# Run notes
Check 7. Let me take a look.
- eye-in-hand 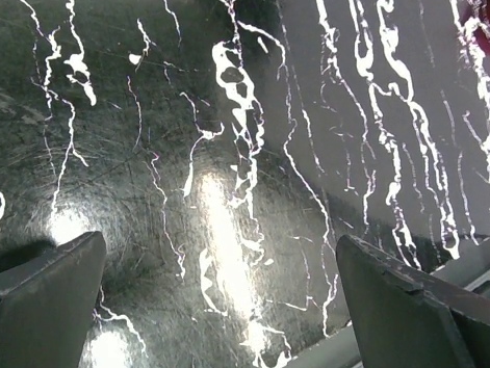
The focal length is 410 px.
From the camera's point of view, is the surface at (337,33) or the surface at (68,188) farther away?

The surface at (337,33).

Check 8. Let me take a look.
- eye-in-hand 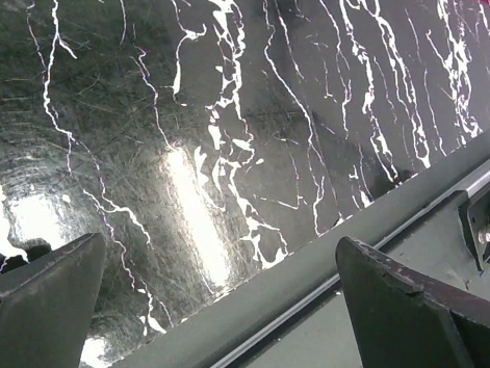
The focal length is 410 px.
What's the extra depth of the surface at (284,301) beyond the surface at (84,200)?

Around 8.9cm.

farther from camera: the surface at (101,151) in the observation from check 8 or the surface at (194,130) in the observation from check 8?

The surface at (194,130) in the observation from check 8.

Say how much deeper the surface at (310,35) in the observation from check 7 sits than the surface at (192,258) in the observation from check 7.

Around 7.3cm.

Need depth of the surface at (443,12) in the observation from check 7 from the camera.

Around 40.1cm.

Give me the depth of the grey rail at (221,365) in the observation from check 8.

Around 23.5cm.

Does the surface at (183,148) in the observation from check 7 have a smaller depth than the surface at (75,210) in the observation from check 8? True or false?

False.

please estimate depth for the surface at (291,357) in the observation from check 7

Around 25.1cm.

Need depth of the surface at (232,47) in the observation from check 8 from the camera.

Around 25.6cm.

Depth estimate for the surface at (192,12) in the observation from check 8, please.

Around 24.0cm.

